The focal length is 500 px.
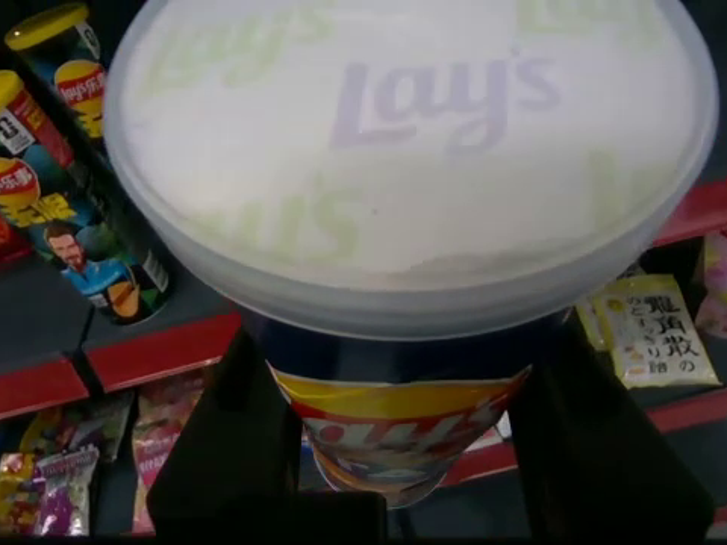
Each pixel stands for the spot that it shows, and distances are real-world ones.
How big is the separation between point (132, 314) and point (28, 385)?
124 mm

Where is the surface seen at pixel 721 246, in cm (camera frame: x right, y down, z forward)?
(46.4, -3.4, 63.8)

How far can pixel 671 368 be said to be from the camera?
684mm

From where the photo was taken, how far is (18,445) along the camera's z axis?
89.3 centimetres

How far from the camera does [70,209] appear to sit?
13.71 inches

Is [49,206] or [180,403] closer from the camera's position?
[49,206]

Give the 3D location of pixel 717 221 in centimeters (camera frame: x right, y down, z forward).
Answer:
(27.5, -3.9, 38.3)

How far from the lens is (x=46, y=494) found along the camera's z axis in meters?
0.788

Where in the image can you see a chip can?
[408, 167]

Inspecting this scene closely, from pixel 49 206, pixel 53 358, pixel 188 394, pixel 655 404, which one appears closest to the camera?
pixel 49 206

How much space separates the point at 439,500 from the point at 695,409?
0.556 metres

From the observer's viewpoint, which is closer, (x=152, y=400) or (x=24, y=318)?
(x=24, y=318)

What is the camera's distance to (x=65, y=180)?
33.7cm

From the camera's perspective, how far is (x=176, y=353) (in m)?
0.417

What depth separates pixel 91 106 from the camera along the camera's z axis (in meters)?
0.427

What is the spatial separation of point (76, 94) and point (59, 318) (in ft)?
0.675

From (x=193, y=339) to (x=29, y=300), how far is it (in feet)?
0.722

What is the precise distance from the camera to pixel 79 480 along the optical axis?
0.789 metres
